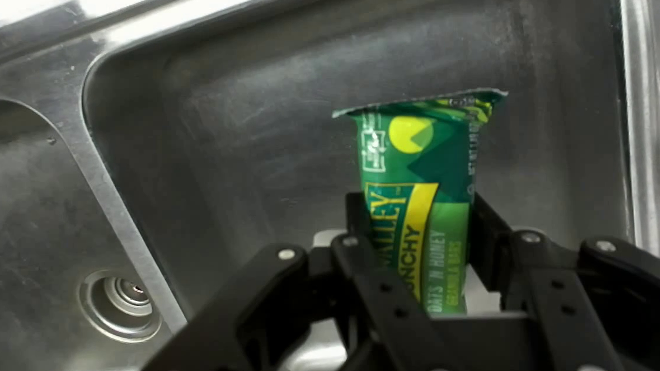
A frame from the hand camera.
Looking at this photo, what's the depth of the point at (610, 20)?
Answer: 24.9 centimeters
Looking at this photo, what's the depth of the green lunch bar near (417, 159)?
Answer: 14.6 centimeters
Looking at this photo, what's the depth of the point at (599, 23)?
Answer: 26.3 centimeters
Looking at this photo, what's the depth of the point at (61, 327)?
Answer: 61.2 centimeters
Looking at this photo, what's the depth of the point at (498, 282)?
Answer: 13.4 centimeters
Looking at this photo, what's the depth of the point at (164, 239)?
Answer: 37.5 centimeters
